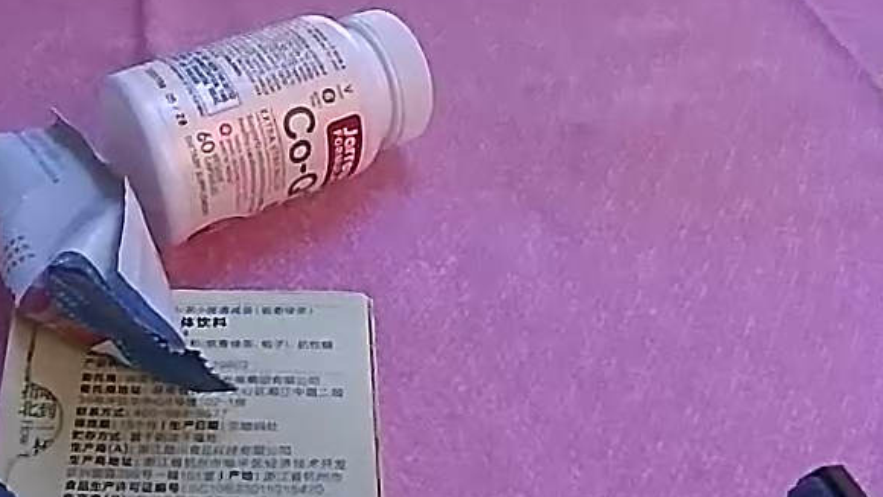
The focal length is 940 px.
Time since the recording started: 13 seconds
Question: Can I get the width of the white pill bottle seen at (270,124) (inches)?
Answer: 1.7

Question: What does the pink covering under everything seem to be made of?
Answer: Fabric

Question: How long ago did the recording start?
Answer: 13 seconds

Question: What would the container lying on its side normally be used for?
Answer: Storing dietary supplement capsules

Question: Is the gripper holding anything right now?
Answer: No, the gripper doesn't appear to be holding or touching anything.

